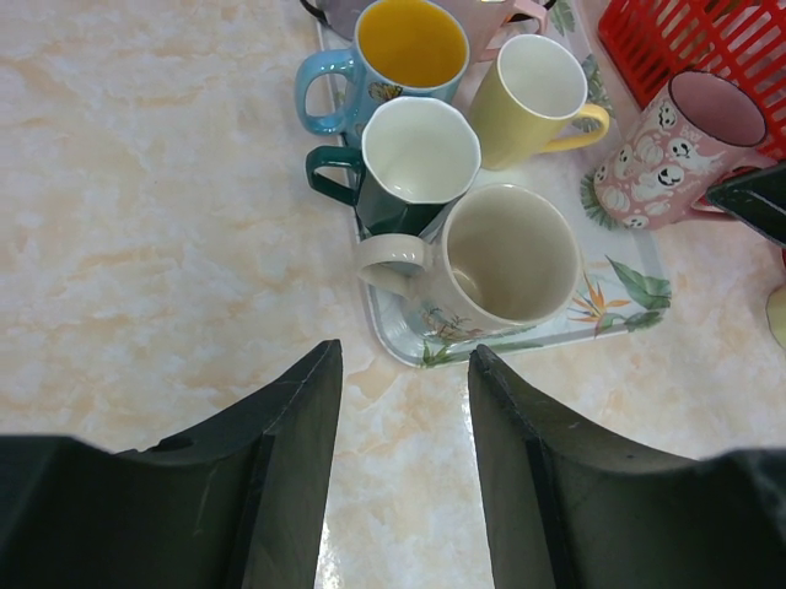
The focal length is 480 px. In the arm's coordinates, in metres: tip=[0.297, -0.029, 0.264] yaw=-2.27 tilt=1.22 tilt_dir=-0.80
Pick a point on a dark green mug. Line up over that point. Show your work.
Dark green mug: pixel (415, 162)
Where the gripper would land: (328, 421)
Gap right in the picture: about 0.046 m
Gap up in the picture: about 0.178 m
Picture right, in the arm's axes = (cos(yaw), sin(yaw)) = (cos(-2.27), sin(-2.27)) = (-0.644, -0.765)
Picture up, in the arm's axes = (-sin(yaw), cos(yaw)) = (0.765, -0.644)
Move = gap right * picture right + gap up * picture up = 0.046 * (-0.644, -0.765) + 0.178 * (0.765, -0.644) = (0.107, -0.150) m
Target = tip + move = (0.297, -0.029) + (0.107, -0.150) = (0.404, -0.179) m
Distance to move = sqrt(0.107^2 + (-0.150)^2) = 0.184 m
Already lined up (within 0.02 m)? 0.184 >= 0.02, so no
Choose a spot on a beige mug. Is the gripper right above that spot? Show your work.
Beige mug: pixel (500, 264)
Where the gripper would land: (328, 421)
Gap right in the picture: about 0.121 m
Gap up in the picture: about 0.114 m
Picture right, in the arm's axes = (cos(yaw), sin(yaw)) = (cos(-2.27), sin(-2.27)) = (-0.644, -0.765)
Picture up, in the arm's axes = (-sin(yaw), cos(yaw)) = (0.765, -0.644)
Move = gap right * picture right + gap up * picture up = 0.121 * (-0.644, -0.765) + 0.114 * (0.765, -0.644) = (0.009, -0.166) m
Target = tip + move = (0.297, -0.029) + (0.009, -0.166) = (0.306, -0.195) m
Distance to move = sqrt(0.009^2 + (-0.166)^2) = 0.166 m
Lined up (within 0.02 m)? 0.166 >= 0.02, so no
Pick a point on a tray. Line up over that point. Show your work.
Tray: pixel (623, 295)
Where the gripper would land: (328, 421)
Gap right in the picture: about 0.285 m
Gap up in the picture: about 0.126 m
Picture right, in the arm's axes = (cos(yaw), sin(yaw)) = (cos(-2.27), sin(-2.27)) = (-0.644, -0.765)
Picture up, in the arm's axes = (-sin(yaw), cos(yaw)) = (0.765, -0.644)
Move = gap right * picture right + gap up * picture up = 0.285 * (-0.644, -0.765) + 0.126 * (0.765, -0.644) = (-0.087, -0.299) m
Target = tip + move = (0.297, -0.029) + (-0.087, -0.299) = (0.210, -0.328) m
Distance to move = sqrt((-0.087)^2 + (-0.299)^2) = 0.311 m
Already lined up (within 0.02 m)? 0.311 >= 0.02, so no
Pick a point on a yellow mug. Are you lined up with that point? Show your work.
Yellow mug: pixel (531, 95)
Where the gripper would land: (328, 421)
Gap right in the picture: about 0.153 m
Gap up in the picture: about 0.271 m
Picture right, in the arm's axes = (cos(yaw), sin(yaw)) = (cos(-2.27), sin(-2.27)) = (-0.644, -0.765)
Picture up, in the arm's axes = (-sin(yaw), cos(yaw)) = (0.765, -0.644)
Move = gap right * picture right + gap up * picture up = 0.153 * (-0.644, -0.765) + 0.271 * (0.765, -0.644) = (0.109, -0.292) m
Target = tip + move = (0.297, -0.029) + (0.109, -0.292) = (0.406, -0.321) m
Distance to move = sqrt(0.109^2 + (-0.292)^2) = 0.312 m
Lined up (within 0.02 m)? 0.312 >= 0.02, so no
